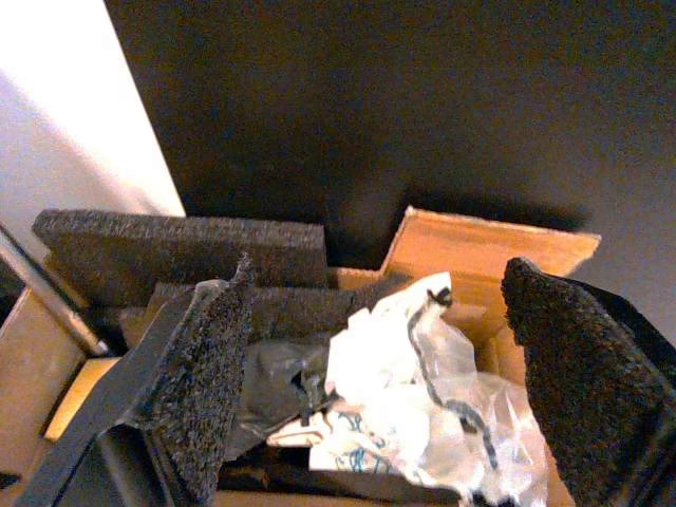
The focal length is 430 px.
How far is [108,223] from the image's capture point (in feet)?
1.027

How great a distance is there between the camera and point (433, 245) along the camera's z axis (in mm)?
307

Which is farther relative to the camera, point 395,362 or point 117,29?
point 395,362

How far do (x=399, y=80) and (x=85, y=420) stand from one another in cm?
21.0

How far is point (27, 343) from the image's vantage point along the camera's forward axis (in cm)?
36.1

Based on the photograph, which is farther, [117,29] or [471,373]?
[471,373]

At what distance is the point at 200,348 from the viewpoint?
7.2cm

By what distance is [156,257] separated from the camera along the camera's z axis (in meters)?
0.327

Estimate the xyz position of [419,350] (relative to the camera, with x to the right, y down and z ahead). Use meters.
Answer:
(0.059, 0.076, 0.312)

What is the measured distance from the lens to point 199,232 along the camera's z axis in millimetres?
307

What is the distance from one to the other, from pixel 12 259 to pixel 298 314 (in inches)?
9.12

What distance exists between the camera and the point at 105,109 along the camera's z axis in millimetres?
403

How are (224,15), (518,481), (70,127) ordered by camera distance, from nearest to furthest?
(224,15)
(518,481)
(70,127)

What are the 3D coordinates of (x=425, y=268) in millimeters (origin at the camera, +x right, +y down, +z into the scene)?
(66, 17, 332)

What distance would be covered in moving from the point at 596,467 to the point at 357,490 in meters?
0.376

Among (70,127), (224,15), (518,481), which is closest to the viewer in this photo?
(224,15)

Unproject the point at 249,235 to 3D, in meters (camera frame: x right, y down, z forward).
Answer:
(-0.065, -0.008, 0.307)

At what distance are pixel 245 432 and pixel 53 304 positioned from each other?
234 mm

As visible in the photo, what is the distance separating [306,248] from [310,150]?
74 mm

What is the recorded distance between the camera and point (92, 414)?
0.062 m

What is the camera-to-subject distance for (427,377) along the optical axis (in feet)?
1.014

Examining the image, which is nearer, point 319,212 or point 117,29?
point 117,29

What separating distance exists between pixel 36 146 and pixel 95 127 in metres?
0.085
